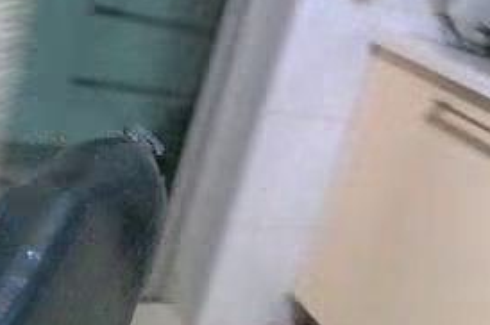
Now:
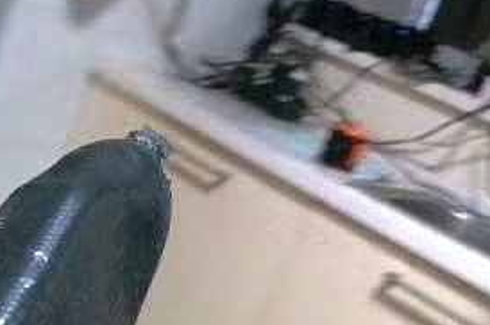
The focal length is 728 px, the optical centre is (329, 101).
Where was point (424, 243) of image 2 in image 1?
out of view
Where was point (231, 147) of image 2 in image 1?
out of view
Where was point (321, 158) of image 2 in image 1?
out of view
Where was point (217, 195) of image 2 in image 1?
out of view
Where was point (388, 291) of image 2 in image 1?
out of view
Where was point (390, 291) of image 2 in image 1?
out of view
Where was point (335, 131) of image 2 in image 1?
out of view
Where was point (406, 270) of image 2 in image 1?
out of view
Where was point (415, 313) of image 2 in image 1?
out of view
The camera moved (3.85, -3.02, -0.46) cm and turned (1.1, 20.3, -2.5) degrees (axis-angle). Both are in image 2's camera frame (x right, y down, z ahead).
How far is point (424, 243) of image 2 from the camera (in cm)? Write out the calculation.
In image 1: out of view, so can't triangulate
Estimated depth ≈ 102.7 cm
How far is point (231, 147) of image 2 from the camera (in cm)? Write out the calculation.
In image 1: out of view, so can't triangulate
Estimated depth ≈ 118.6 cm
